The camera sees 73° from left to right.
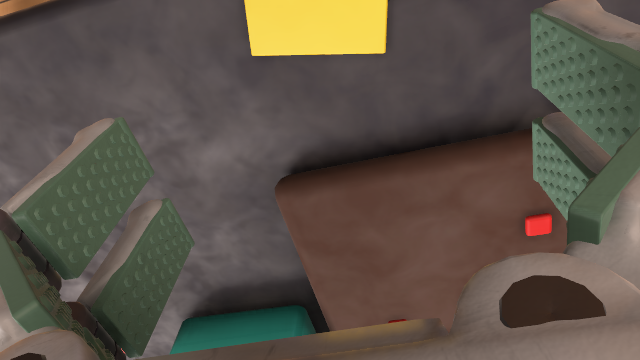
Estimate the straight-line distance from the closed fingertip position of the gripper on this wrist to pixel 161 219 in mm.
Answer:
58

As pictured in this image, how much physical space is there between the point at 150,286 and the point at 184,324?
1.196 feet

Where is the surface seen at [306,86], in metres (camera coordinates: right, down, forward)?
(-0.009, -0.066, 0.304)

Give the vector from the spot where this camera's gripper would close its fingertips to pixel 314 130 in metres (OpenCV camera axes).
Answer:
(-0.008, -0.027, 0.195)

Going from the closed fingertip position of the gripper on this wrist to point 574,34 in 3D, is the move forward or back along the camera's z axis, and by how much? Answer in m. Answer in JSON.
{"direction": "back", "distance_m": 0.042}

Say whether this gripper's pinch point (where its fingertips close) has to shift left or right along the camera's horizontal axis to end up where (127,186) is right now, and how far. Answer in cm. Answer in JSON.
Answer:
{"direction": "left", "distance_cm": 5.8}

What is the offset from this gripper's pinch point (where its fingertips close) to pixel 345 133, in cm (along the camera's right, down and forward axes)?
(1.5, -2.5, 19.4)

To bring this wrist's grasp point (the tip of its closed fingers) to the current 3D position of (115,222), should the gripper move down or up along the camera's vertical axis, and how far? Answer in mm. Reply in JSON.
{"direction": "down", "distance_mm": 21}

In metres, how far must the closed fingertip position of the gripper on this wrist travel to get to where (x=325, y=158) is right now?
0.208

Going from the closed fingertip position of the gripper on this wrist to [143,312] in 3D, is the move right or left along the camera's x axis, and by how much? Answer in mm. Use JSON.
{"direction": "left", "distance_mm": 52}

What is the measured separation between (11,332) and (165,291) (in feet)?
0.226

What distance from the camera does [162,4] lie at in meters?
0.280

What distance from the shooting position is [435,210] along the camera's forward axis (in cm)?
32.2

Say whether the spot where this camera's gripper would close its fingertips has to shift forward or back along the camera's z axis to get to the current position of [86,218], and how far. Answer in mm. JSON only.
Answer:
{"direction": "back", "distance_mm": 25}

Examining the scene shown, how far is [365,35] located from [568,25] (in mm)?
198

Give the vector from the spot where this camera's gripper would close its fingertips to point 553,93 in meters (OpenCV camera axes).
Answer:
(0.052, -0.011, -0.026)

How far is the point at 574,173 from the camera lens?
10.1 centimetres

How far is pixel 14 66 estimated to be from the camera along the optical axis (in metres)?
0.313

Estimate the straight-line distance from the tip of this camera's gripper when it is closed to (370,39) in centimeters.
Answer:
17.3

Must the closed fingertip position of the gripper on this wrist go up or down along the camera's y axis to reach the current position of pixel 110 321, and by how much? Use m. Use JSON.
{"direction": "down", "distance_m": 0.045}
